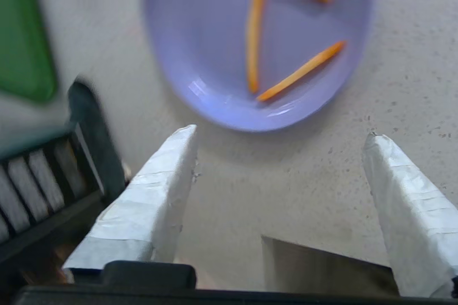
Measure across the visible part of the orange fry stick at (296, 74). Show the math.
Physical size ≈ 8.7 cm
Edge pixels: (259, 100), (345, 41)
Size in pixels = √((345 - 259)² + (100 - 41)²) = 104 px
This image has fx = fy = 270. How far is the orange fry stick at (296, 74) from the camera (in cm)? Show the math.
Distance = focal length × physical size / size in pixels = 270 × 8.7 / 104 = 22.6 cm
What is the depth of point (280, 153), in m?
0.279
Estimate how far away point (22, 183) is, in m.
0.301
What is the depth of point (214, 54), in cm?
25.5
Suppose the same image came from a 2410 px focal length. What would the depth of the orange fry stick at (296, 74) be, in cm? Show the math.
Distance = focal length × physical size / size in pixels = 2410 × 8.7 / 104 = 201.6 cm
